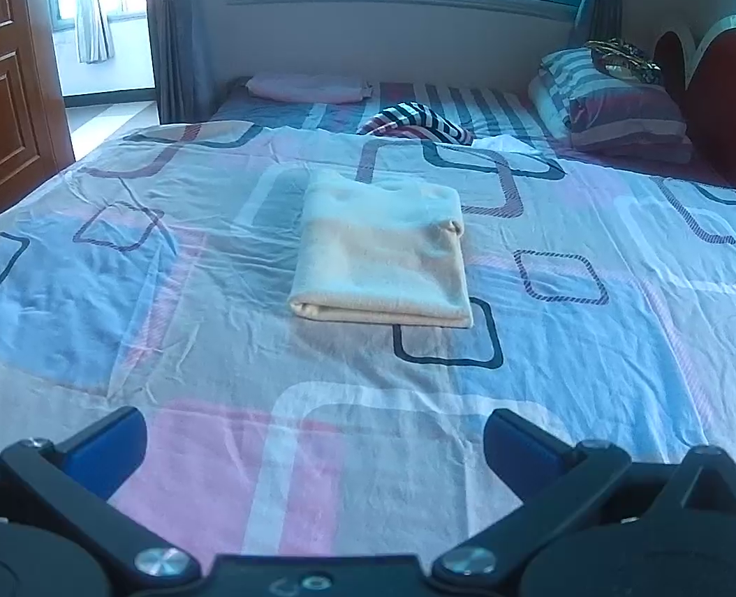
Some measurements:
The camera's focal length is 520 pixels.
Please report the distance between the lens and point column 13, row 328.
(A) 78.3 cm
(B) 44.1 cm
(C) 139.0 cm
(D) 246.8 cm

B

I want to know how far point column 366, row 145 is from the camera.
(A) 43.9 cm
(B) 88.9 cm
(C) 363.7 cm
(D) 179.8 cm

B

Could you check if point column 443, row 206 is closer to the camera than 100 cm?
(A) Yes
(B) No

A

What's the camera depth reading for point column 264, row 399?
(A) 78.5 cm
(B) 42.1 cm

B

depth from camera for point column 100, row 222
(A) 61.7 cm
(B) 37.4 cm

A

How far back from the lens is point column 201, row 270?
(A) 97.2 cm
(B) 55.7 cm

B

